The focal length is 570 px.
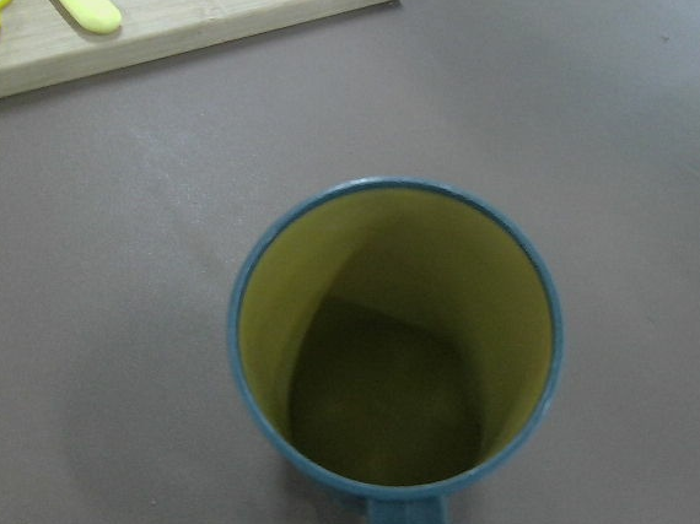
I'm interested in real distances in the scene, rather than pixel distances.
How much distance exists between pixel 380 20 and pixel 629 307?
0.245 metres

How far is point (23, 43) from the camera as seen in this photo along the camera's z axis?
28.8 cm

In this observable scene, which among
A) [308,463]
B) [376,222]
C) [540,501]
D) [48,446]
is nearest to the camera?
[308,463]

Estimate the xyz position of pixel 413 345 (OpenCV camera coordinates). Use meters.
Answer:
(0.026, 0.034, 0.234)

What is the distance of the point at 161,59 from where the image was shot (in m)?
0.324

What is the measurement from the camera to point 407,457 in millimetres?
216

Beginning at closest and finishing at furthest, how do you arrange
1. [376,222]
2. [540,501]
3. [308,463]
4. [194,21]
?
[308,463]
[376,222]
[540,501]
[194,21]

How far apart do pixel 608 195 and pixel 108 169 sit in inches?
10.77

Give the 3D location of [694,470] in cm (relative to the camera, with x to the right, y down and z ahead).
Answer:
(15.0, 9.1, 24.4)

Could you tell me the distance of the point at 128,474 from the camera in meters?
0.205

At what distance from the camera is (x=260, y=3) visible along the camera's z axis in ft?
1.131

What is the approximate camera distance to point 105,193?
0.268 meters

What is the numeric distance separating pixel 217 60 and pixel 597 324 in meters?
0.253

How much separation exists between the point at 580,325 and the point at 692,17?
361 millimetres

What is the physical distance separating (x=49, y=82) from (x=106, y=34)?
3.8 centimetres

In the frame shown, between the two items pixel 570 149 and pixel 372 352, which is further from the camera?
pixel 570 149

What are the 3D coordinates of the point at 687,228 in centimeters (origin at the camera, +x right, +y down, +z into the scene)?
(19.7, -1.9, 32.9)

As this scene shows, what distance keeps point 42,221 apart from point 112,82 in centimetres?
9.5

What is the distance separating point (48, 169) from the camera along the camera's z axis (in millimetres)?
269

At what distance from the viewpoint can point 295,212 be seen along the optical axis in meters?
0.154

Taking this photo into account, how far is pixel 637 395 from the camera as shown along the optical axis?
0.260 meters

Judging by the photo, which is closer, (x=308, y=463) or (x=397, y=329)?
(x=308, y=463)

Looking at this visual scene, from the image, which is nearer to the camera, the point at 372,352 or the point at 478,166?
the point at 372,352
